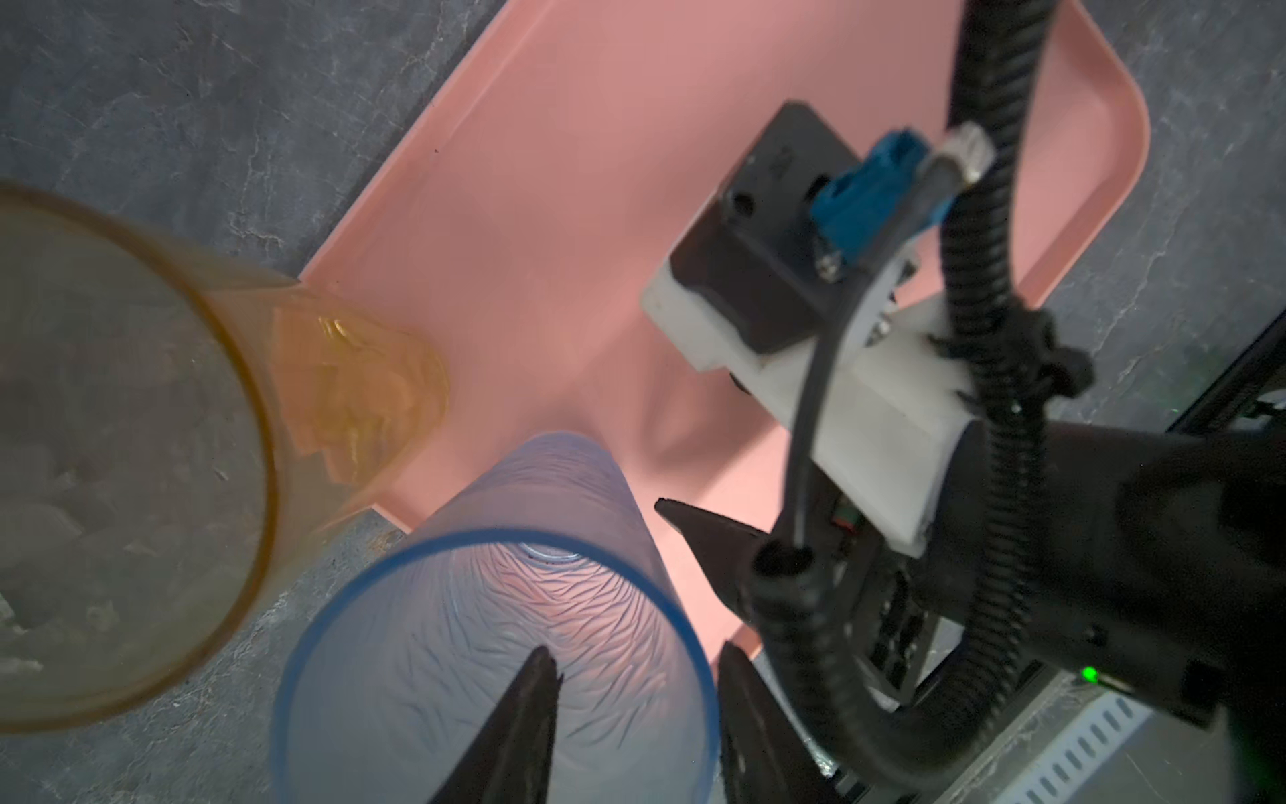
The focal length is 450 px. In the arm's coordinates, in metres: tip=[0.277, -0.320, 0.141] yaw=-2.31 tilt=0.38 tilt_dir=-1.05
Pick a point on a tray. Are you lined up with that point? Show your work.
Tray: at (506, 236)
Going straight down, the gripper lands at: (601, 489)
Error right in the image ≈ -0.042 m
Error up in the image ≈ 0.113 m
Image right, in the arm's axes = (cos(yaw), sin(yaw)) = (cos(-2.31), sin(-2.31)) = (-0.674, -0.739)
Image up, in the arm's axes = (-sin(yaw), cos(yaw)) = (0.739, -0.674)
Move = error right · image right + error up · image up = -0.042 · (-0.674, -0.739) + 0.113 · (0.739, -0.674) = (0.112, -0.045) m
Goal = tip + move = (0.277, -0.320) + (0.112, -0.045) = (0.389, -0.365) m
Length of the move = √(0.112² + (-0.045)²) = 0.121 m
Lined up (within 0.02 m)? 0.121 ≥ 0.02, so no
